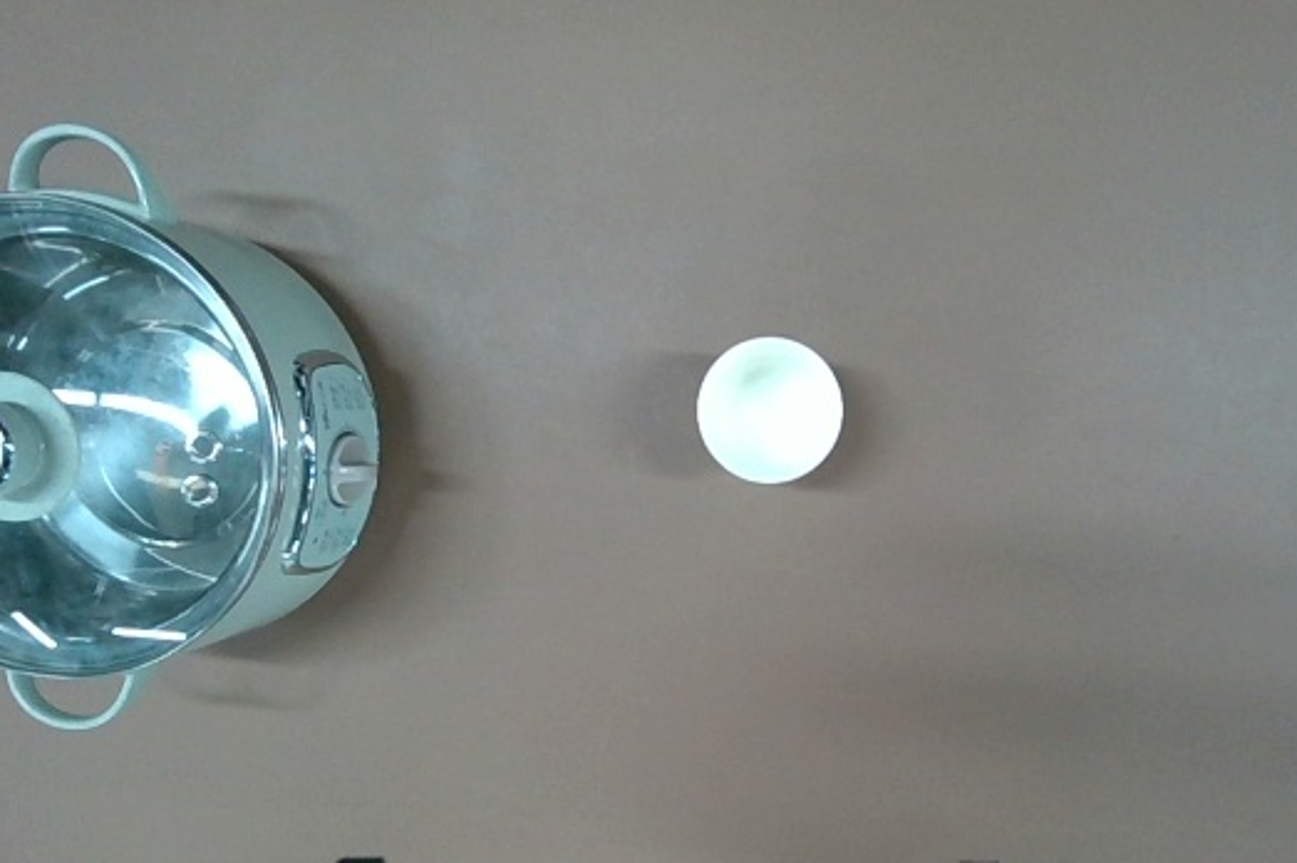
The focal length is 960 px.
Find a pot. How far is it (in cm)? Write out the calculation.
Pixel: (154, 415)
Opposite edges: (154, 182), (154, 665)
Size in pixels = 665 - 182 = 483 px
Actual size: about 24.8 cm
Depth = focal length * actual size / size in pixels = 960 * 24.8 / 483 = 49.3 cm
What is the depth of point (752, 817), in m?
0.64
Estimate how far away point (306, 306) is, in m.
0.54
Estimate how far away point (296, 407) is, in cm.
48.8
